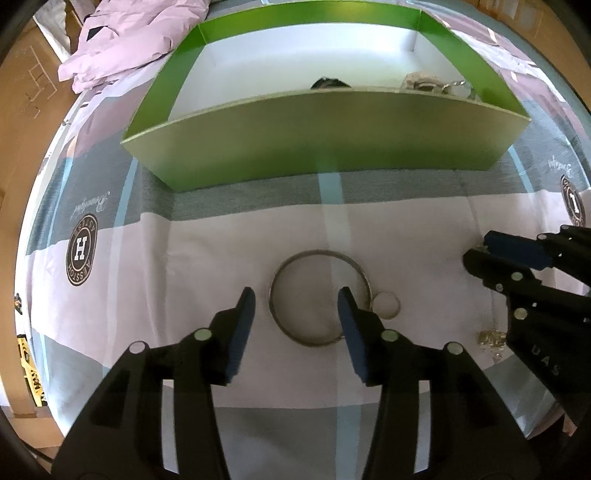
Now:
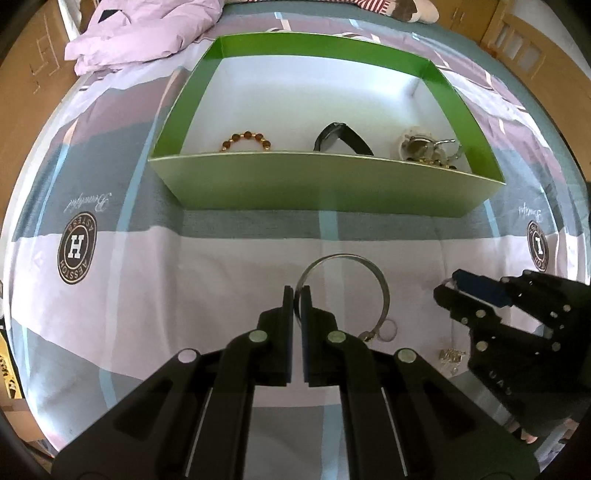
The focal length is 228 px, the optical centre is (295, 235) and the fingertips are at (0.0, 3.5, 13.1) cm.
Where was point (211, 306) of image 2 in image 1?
[201, 291]
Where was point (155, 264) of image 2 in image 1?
[144, 252]
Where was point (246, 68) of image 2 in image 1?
[232, 50]
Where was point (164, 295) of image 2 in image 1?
[152, 284]
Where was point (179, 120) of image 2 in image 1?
[158, 102]
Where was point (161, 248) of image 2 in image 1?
[148, 235]
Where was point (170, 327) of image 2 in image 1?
[158, 318]
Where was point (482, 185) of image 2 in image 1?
[504, 122]
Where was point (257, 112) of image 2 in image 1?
[245, 86]
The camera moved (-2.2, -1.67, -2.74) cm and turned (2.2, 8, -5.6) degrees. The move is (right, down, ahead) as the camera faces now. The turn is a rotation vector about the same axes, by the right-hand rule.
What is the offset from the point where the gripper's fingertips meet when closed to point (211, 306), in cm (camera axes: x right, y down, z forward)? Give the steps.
Match in image 1: (201, 291)
Lens distortion: small
Corrected for the turn = (201, 291) rotated by (-2.2, -8, 5.6) degrees = (154, 293)
Disparity in x = 154 - 211 = -57 px
Pixels from centre = 154 - 295 = -141 px
Depth = (focal length * move right - pixels from centre * move ahead) / disparity = (228 * (-2.2) - (-141) * (-2.74)) / (-57) = (-501.6 - 386.34) / (-57) = -887.94 / (-57) = 15.6 cm
Right of the camera: about -6.2 cm
Down from the camera: about 5.4 cm
Offset = (right, down, depth) - fingertips = (-6.2, 5.4, 15.6) - (0.0, 3.5, 13.1) = (-6.2, 1.9, 2.5) cm
Between the fingers? no
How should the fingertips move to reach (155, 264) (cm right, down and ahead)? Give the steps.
Match in image 1: (144, 252)
Lens distortion: too large to triangulate
Estimated depth: about 14.6 cm
Right of the camera: about -10.4 cm
Down from the camera: about 2.2 cm
Offset = (right, down, depth) - fingertips = (-10.4, 2.2, 14.6) - (0.0, 3.5, 13.1) = (-10.4, -1.3, 1.5) cm
Between the fingers? no
